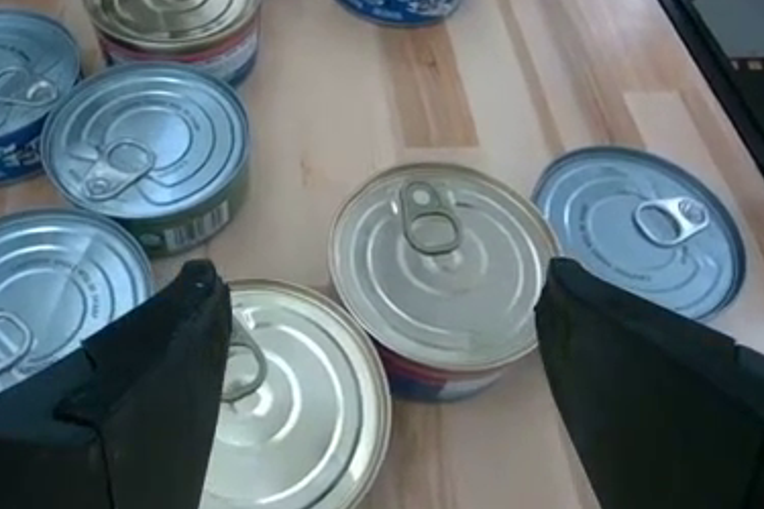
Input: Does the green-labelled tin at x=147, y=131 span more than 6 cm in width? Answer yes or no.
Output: Yes
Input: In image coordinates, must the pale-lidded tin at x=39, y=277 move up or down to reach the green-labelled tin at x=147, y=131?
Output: Up
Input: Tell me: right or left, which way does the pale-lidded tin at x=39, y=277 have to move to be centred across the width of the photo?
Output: Right
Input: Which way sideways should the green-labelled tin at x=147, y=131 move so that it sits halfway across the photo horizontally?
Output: Right
